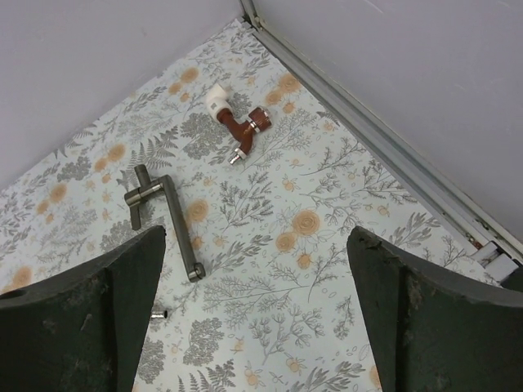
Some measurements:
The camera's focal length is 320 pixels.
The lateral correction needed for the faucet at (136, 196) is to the left.
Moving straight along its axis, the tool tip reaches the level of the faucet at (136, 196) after 26.7 cm.
